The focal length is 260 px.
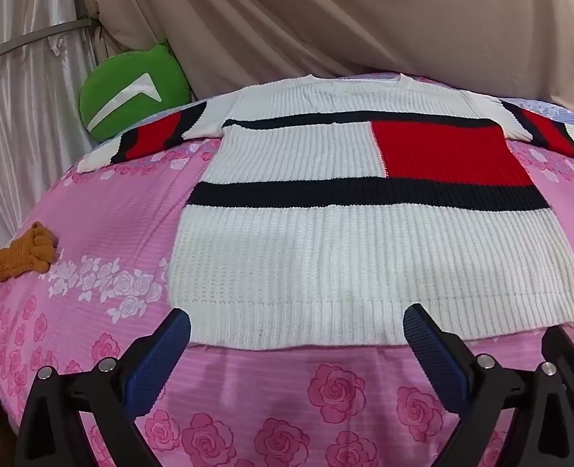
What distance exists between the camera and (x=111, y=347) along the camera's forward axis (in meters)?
0.18

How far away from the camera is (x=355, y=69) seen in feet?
1.83

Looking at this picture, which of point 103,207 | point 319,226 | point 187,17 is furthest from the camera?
point 187,17

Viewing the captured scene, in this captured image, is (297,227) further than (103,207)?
No

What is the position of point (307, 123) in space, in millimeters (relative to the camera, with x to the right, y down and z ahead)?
(31, -167, 375)

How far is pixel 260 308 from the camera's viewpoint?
18.5 centimetres

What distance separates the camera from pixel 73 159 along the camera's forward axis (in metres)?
0.56

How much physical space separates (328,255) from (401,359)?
0.320 ft

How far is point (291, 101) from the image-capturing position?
17.03 inches

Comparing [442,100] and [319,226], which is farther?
[442,100]

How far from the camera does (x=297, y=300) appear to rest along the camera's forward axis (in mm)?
184

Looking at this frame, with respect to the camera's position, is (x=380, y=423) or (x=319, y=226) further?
(x=319, y=226)

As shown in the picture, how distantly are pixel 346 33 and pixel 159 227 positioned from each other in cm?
55.1

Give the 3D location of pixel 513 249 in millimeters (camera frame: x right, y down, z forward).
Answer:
(205, 15, 172)

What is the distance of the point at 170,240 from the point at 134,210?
0.10 metres

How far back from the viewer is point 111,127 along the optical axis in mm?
588

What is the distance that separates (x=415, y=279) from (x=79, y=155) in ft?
2.83

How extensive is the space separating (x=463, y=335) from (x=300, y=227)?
161 mm

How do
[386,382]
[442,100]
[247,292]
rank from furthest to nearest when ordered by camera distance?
1. [442,100]
2. [247,292]
3. [386,382]

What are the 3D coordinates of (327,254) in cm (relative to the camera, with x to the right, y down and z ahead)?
(3.2, 1.7, 20.6)

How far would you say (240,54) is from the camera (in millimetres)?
562

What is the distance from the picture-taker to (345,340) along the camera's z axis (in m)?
0.16

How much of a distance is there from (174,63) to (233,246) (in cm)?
65.9
